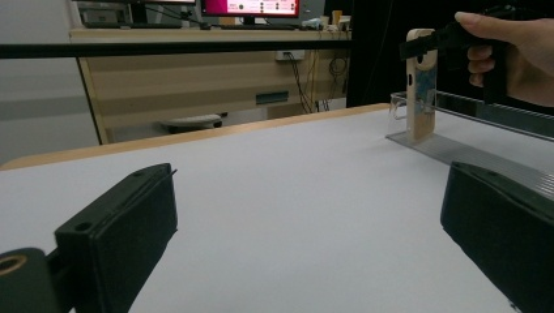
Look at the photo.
**Question:** Who is nearer to the camera, the spot at x=506, y=281 or the spot at x=357, y=30?
**Answer:** the spot at x=506, y=281

**Question:** What's the camera depth reading for the spot at x=299, y=121?
**Answer:** about 58 centimeters

**Question:** Compute the depth of the spot at x=126, y=164 in camera coordinates.
**Answer:** about 37 centimeters

**Question:** Range to the spot at x=248, y=80?
**Answer:** about 156 centimeters

**Question:** Quick check: how far is the spot at x=248, y=80 from the spot at x=357, y=30?
**Answer:** about 62 centimeters

